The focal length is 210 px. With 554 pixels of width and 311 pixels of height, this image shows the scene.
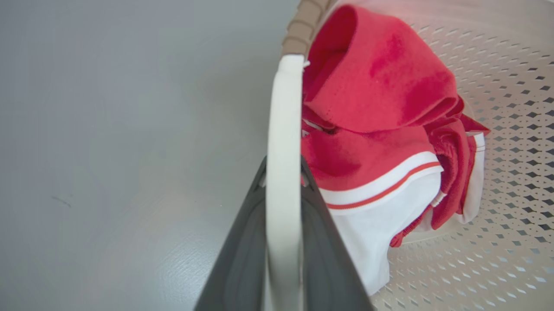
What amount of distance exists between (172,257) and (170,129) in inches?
4.65

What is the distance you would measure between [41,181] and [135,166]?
0.244ft

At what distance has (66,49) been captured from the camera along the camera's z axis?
0.544 ft

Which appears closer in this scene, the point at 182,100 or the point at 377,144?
the point at 377,144

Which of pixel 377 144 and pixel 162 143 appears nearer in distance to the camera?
pixel 377 144

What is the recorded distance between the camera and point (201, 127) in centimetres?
19.4

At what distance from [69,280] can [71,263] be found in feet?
0.054

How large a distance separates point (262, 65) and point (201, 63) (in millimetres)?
57

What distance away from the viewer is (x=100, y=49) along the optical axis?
0.565ft

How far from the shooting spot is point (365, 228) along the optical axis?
116 mm

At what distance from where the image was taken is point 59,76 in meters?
0.165

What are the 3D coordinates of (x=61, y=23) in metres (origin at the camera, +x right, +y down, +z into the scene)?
(-0.179, -0.105, 0.164)

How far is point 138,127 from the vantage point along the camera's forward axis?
18.2cm

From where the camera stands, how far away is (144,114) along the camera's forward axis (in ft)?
0.599

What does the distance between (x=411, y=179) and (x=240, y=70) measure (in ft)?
0.544

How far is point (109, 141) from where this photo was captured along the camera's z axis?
0.176 m

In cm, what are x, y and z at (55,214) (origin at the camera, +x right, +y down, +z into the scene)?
(-18.5, 5.5, 16.7)

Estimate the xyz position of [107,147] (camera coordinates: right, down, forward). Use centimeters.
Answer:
(-14.4, -0.1, 17.6)

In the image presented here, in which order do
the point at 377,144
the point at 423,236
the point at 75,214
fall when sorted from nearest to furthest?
the point at 377,144 < the point at 75,214 < the point at 423,236

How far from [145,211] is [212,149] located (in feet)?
0.264

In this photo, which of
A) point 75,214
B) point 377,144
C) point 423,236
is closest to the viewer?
point 377,144

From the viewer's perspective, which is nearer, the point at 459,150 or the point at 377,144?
the point at 377,144

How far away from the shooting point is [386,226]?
12.1 centimetres
